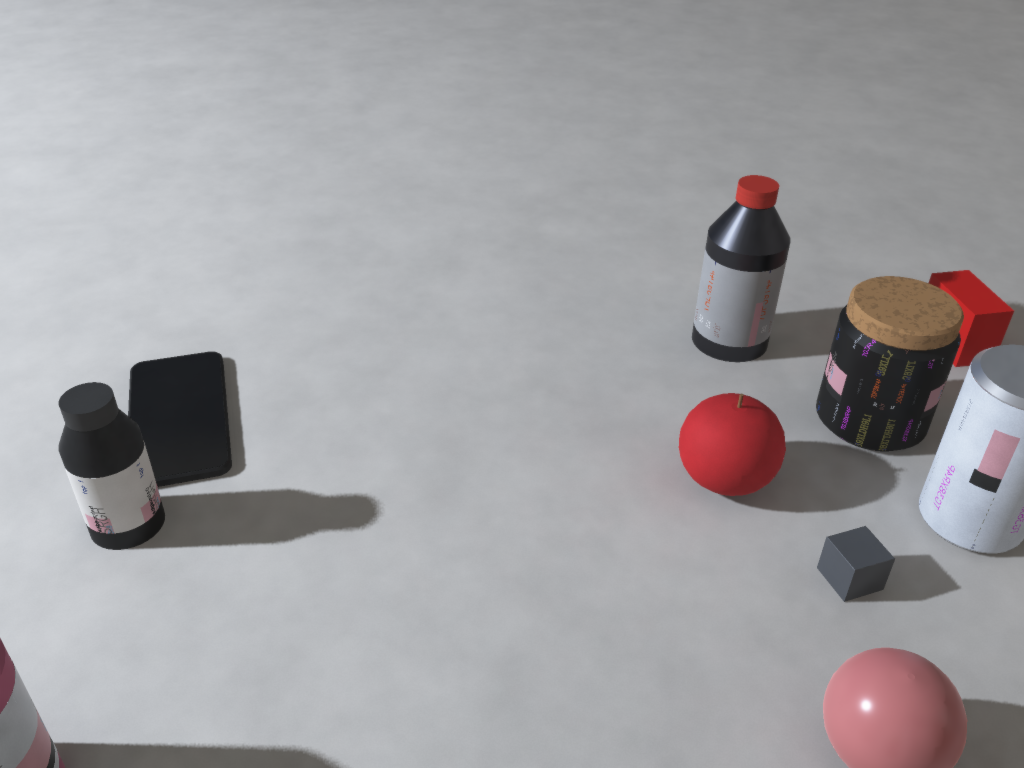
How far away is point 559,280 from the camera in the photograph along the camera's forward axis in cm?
86.2

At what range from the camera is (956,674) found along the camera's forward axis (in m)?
0.532

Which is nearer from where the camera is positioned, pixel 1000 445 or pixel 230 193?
pixel 1000 445

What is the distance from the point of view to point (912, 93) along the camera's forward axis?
124.7cm

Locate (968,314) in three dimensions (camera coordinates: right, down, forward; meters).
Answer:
(0.357, -0.054, 0.741)

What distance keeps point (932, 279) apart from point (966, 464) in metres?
0.258

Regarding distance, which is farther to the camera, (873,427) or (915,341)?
(873,427)

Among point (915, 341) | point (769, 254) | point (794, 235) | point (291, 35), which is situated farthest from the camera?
point (291, 35)

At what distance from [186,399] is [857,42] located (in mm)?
1159

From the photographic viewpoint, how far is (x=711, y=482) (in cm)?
61.7

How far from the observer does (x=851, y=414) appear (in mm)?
668

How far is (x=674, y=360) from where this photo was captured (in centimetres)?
76.6

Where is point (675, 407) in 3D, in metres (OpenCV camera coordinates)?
(0.124, 0.018, 0.718)

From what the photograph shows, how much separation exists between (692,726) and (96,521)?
14.71 inches

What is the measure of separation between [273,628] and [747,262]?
42.3 cm

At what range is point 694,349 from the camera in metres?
0.779

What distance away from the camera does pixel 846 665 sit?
1.560 feet

